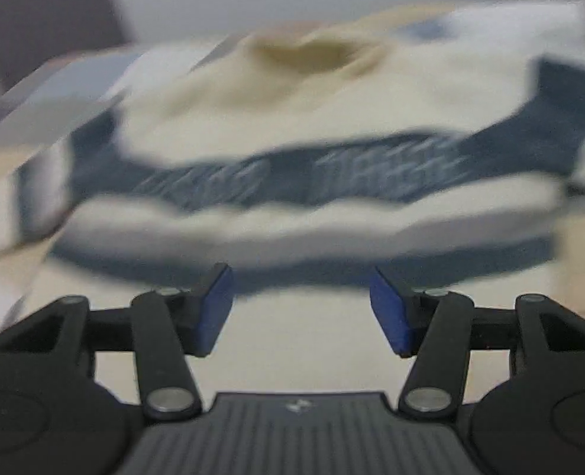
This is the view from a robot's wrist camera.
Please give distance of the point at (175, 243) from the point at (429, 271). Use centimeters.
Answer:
19.0 cm
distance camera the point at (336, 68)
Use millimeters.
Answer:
455 mm
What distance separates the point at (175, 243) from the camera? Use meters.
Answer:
0.338 m
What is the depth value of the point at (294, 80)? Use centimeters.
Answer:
44.3 cm
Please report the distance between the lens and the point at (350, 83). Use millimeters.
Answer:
440 mm
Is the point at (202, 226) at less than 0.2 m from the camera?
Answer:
no
